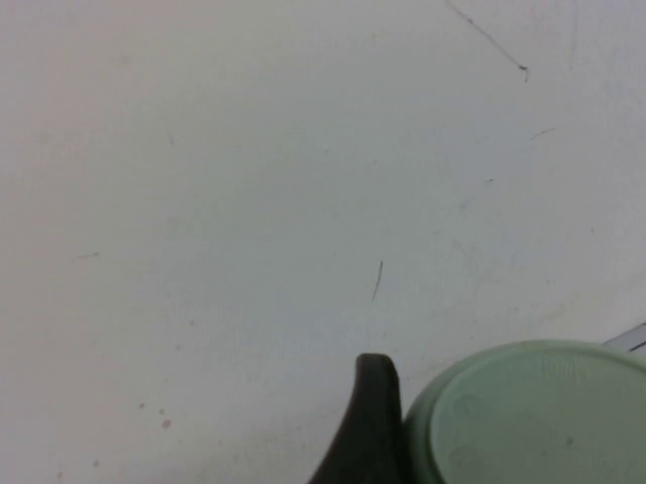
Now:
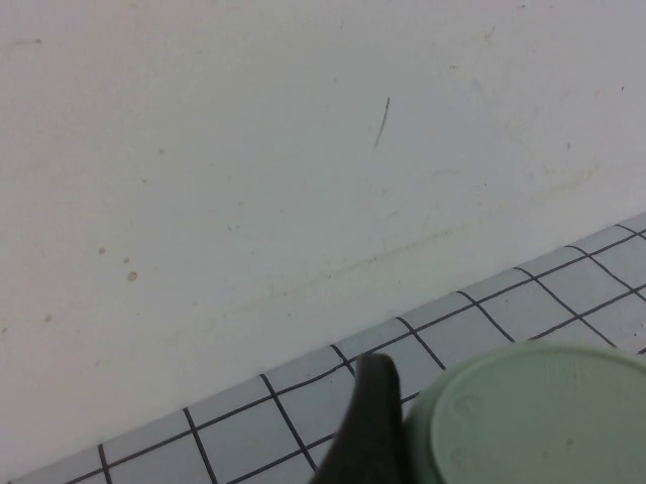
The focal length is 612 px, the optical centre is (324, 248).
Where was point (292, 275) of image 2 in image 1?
[305, 411]
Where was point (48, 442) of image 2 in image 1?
out of view
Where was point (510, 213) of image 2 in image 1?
[501, 341]
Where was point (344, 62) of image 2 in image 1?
[342, 239]
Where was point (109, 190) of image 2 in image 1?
[149, 356]
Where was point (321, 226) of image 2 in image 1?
[329, 367]
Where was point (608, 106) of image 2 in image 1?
[580, 248]
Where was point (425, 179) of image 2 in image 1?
[419, 321]
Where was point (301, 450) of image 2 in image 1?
out of view
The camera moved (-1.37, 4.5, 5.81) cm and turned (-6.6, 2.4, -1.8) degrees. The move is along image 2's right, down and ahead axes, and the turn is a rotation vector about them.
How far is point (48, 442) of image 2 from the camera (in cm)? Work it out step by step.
Same point in image 1: out of view, so can't triangulate
Estimated depth ≈ 35.9 cm
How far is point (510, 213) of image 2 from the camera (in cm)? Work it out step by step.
Same point in image 1: (501, 341)
Lens distortion: small
With the camera's turn undone = (501, 341) rotated by (6.6, -2.4, 1.8) degrees = (470, 274)
Disparity in y = 274 - 213 = 61 px
Pixels from centre = 274 - 248 = 26 px
Depth = (focal length × move down - pixels from centre × move ahead) / disparity = (612 × 4.5 - 26 × 5.81) / 61 = (2754 - 151.06) / 61 = 2602.94 / 61 = 42.7 cm
